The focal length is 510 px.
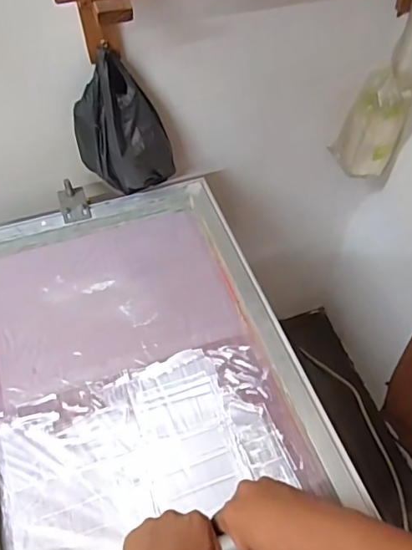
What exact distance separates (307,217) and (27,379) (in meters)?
0.876

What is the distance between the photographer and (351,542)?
1.398ft

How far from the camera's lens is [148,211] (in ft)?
3.008

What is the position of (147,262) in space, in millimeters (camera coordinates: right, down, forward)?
(-97, -19, 865)

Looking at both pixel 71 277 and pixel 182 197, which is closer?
pixel 71 277

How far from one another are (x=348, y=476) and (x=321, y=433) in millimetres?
62

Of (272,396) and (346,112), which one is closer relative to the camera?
(272,396)

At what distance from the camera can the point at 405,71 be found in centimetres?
100.9

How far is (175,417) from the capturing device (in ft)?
2.283

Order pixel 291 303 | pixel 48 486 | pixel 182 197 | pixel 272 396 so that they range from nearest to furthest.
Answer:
pixel 48 486
pixel 272 396
pixel 182 197
pixel 291 303

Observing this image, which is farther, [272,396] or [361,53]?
[361,53]

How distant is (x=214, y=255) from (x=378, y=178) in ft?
1.700

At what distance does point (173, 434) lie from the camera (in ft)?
2.227

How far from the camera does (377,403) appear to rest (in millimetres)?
1527

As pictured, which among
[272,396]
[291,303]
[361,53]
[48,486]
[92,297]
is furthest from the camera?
[291,303]

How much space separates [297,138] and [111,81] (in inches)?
21.73

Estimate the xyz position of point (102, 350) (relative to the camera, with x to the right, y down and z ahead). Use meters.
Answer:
(-0.152, 0.112, 0.761)

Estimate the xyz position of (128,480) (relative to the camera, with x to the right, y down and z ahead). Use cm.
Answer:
(-9.8, 26.0, 64.4)

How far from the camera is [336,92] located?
111.2cm

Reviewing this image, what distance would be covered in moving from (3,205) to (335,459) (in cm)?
83.4

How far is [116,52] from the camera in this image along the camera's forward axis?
0.815 metres

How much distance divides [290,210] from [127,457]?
0.884 meters

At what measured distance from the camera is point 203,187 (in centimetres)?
93.9
